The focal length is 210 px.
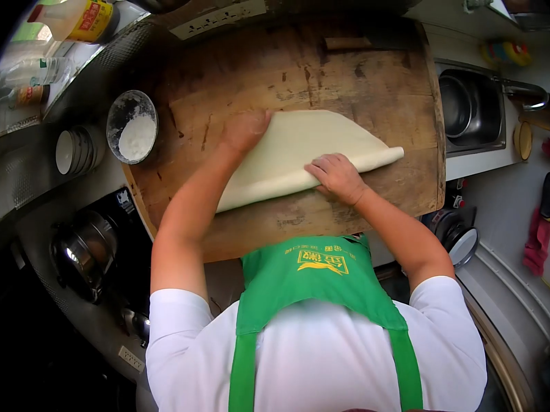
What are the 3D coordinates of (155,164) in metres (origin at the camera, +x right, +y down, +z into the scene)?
(-0.344, -0.116, 0.534)

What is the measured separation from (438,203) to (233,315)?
0.67m

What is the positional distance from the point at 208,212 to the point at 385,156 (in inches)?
16.56

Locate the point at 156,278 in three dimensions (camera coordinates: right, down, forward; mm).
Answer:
(-183, 110, 275)

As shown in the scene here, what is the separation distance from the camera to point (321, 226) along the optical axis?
1.950 feet

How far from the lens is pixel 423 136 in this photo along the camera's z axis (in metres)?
0.46

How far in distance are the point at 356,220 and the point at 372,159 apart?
189 mm

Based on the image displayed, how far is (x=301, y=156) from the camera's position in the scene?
0.50 meters

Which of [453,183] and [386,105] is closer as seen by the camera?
[386,105]

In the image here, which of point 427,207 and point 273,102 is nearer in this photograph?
point 273,102

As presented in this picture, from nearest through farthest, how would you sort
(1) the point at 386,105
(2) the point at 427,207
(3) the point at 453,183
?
(1) the point at 386,105 → (2) the point at 427,207 → (3) the point at 453,183

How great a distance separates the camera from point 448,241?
3.108ft

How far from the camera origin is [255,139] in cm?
43.3

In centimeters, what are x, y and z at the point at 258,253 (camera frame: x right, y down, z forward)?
(-4.4, 12.7, 55.7)

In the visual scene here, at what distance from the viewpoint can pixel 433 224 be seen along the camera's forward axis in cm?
116.5

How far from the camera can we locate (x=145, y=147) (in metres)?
0.47

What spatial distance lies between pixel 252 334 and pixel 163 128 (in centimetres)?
53.0

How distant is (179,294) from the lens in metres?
0.24

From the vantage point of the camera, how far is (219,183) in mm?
382

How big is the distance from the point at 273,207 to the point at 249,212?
0.07 m

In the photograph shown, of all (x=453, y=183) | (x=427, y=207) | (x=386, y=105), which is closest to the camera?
(x=386, y=105)

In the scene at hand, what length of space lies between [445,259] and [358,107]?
1.294ft
